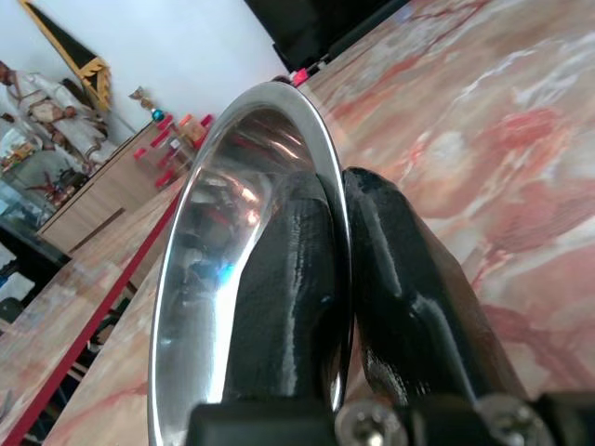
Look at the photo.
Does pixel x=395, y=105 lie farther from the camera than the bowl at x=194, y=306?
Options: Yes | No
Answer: Yes
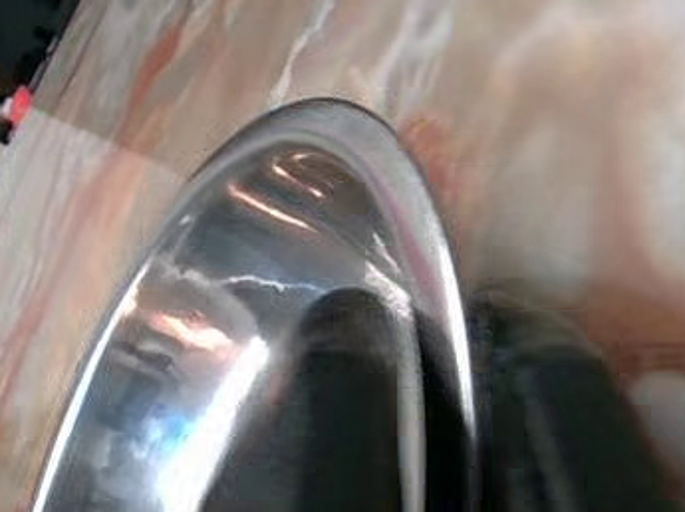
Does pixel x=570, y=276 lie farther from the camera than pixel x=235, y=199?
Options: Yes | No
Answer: No
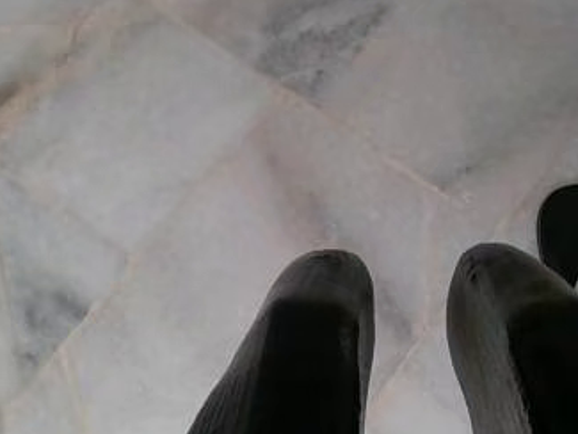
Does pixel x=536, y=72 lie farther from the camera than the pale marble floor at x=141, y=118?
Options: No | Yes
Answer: No
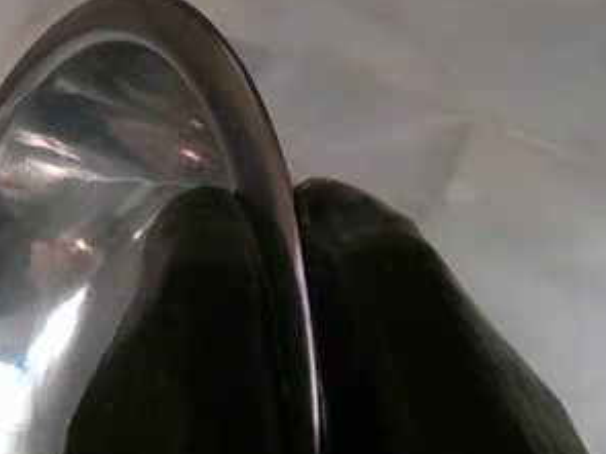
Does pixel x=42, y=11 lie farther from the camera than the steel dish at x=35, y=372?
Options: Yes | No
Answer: Yes
